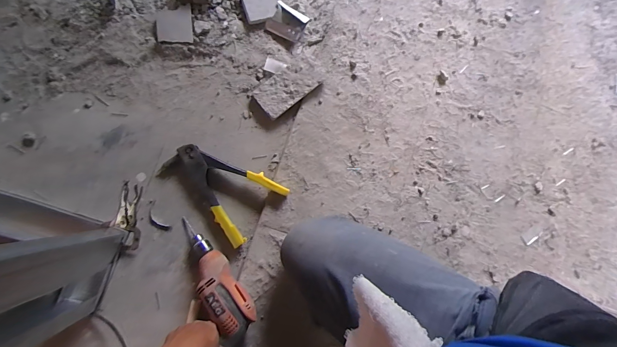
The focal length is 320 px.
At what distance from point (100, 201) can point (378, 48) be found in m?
0.699

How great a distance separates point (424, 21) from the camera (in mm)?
810

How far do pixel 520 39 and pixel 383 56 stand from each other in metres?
0.384

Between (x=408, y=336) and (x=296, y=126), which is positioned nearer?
(x=408, y=336)

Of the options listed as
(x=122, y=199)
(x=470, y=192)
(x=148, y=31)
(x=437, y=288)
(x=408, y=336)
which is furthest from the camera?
(x=470, y=192)

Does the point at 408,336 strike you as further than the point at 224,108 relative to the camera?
No

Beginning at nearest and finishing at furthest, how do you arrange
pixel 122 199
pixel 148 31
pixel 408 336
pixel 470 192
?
pixel 408 336 → pixel 122 199 → pixel 148 31 → pixel 470 192

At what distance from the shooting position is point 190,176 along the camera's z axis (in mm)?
665

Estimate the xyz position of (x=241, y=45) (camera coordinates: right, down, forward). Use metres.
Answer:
(-0.154, -0.295, 0.747)

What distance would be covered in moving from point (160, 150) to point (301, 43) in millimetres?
402

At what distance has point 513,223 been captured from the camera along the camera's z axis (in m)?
0.796

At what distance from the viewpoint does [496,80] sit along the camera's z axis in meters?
0.824

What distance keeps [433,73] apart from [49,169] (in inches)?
33.42

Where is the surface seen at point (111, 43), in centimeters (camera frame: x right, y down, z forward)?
(-43.2, -28.4, 70.9)

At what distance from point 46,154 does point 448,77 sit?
88.0cm

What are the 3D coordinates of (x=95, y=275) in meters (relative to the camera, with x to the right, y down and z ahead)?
(-0.394, 0.189, 0.598)

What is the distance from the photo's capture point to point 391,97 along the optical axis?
77.7cm

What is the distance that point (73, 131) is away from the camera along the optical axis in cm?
62.5

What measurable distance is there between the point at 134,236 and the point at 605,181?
114.2 centimetres

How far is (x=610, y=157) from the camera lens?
84.7cm

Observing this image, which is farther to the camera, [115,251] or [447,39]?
[447,39]

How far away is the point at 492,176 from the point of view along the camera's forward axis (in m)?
0.801

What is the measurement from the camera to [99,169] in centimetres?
62.8
